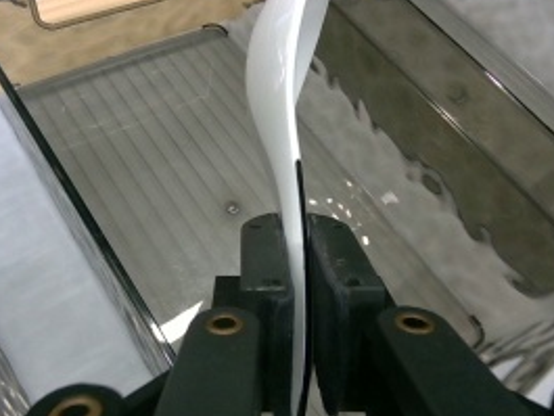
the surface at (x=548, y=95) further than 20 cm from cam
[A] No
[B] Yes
B

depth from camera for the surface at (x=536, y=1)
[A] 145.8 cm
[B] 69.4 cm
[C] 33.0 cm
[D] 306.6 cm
C

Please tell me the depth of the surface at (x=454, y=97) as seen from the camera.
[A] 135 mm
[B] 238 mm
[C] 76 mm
B

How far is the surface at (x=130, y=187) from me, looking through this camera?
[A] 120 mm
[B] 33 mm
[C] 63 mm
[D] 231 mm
D

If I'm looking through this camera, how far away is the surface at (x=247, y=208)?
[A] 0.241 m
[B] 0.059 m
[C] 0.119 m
A

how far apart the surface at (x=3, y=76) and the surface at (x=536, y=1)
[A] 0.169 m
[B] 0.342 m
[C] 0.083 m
B

